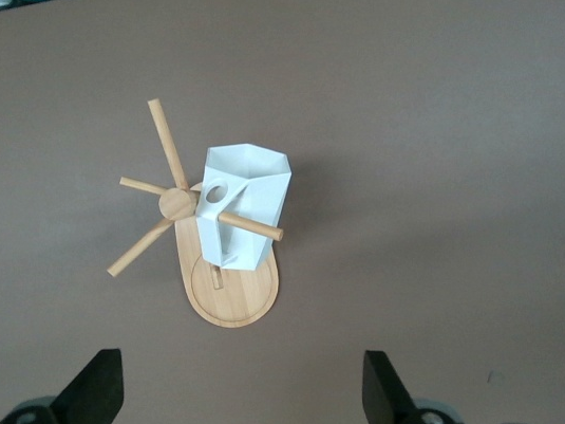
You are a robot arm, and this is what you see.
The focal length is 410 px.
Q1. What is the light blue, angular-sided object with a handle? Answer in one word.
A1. Mug

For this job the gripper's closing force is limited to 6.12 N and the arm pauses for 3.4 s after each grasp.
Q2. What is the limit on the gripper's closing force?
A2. 6.12 N

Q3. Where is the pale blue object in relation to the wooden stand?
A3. Hanging on one of its pegs

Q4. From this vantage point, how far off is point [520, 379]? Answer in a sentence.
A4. From the lens, point [520, 379] is about 63.3 cm away.

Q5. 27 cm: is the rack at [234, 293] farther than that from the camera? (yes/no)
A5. yes

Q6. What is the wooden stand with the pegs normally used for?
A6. It is used for hanging mugs or cups by their handles.

